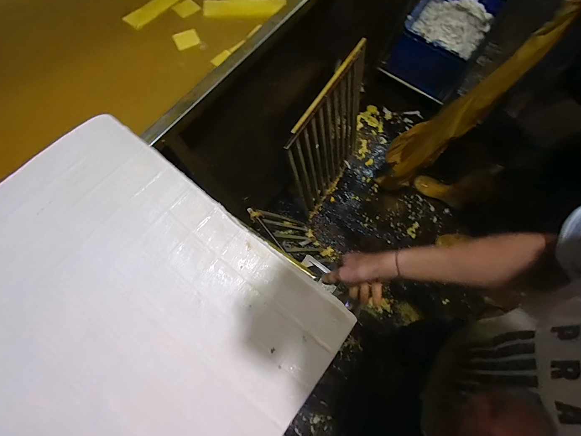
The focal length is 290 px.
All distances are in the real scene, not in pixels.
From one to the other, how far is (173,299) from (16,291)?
0.20 metres

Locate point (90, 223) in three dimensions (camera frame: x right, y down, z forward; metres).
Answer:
(-0.277, 0.007, 0.419)

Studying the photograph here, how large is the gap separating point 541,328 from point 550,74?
1.39m

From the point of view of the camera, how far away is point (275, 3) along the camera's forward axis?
2.606ft

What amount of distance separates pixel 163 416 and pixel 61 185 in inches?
13.40

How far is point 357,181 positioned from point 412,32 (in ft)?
2.31

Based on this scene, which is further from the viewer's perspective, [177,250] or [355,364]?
[355,364]

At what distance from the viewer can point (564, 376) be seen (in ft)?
0.74

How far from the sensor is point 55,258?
402 mm

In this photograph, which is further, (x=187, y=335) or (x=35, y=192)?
(x=35, y=192)

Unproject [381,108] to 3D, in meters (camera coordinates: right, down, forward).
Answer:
(0.519, -0.620, 1.622)

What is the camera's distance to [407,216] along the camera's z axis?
56.95 inches

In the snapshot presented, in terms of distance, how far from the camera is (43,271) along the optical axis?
15.62 inches

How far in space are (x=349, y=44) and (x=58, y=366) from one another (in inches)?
43.55

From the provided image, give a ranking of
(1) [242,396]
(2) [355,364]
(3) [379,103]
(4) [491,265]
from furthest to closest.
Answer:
1. (3) [379,103]
2. (2) [355,364]
3. (4) [491,265]
4. (1) [242,396]

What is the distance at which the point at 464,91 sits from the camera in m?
1.64

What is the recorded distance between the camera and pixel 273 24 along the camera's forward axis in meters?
0.61

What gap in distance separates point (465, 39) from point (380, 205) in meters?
0.87

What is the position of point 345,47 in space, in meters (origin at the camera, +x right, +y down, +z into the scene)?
(0.195, -0.595, 0.995)

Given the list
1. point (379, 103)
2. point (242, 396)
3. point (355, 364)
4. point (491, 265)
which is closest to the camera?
point (242, 396)

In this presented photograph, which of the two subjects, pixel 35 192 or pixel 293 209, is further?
pixel 293 209

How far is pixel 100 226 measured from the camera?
418 millimetres

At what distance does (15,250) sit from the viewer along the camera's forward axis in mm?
404
